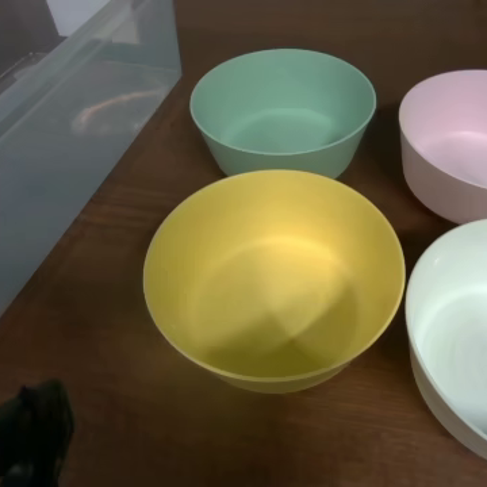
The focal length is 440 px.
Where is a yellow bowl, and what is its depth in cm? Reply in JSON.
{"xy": [275, 265], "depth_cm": 26.0}
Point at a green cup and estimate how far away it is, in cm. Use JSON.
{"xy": [283, 100], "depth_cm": 34.9}
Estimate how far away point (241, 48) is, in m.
0.425
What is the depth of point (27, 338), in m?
0.236
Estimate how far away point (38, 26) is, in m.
0.393
